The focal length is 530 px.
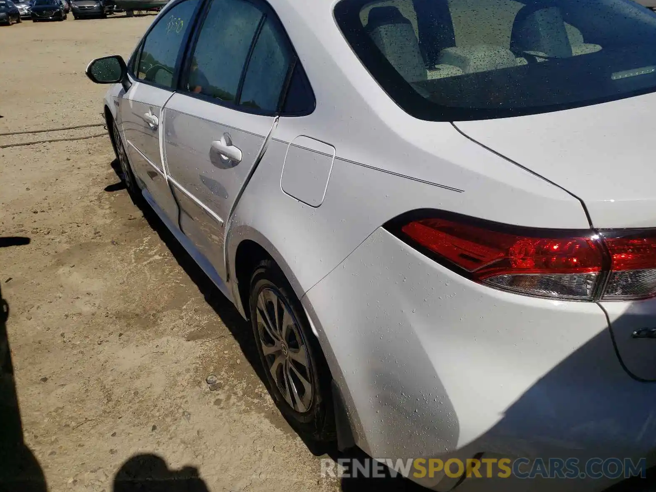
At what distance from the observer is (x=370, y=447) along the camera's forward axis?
1593 millimetres

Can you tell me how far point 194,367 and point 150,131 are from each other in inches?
54.3

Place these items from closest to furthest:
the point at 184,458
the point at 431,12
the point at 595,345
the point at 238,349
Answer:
the point at 595,345, the point at 431,12, the point at 184,458, the point at 238,349

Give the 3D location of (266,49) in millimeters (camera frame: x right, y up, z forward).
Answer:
(-240, 768, 2067)

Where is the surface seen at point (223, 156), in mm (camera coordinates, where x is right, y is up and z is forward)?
(-421, 360, 2132)

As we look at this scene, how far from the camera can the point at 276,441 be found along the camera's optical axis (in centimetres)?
226

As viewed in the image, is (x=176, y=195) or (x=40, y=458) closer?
(x=40, y=458)

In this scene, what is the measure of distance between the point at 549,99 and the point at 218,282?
1723 millimetres

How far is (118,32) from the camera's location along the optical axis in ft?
67.1

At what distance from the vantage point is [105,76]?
145 inches

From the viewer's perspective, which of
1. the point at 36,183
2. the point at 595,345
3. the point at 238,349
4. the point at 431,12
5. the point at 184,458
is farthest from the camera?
the point at 36,183

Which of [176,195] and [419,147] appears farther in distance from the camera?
[176,195]

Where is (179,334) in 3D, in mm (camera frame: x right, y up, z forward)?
(-836, -496, 2983)

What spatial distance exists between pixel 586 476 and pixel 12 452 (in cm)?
224

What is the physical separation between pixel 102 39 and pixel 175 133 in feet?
60.9

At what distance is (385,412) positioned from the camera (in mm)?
1478

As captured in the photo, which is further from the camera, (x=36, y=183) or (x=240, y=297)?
(x=36, y=183)

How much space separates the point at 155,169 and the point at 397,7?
6.24ft

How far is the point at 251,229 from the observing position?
1.95 metres

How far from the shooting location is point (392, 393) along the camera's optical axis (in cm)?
143

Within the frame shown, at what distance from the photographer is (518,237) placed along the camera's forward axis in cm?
120

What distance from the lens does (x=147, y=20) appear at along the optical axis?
25986mm

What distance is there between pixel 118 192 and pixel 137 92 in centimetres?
193
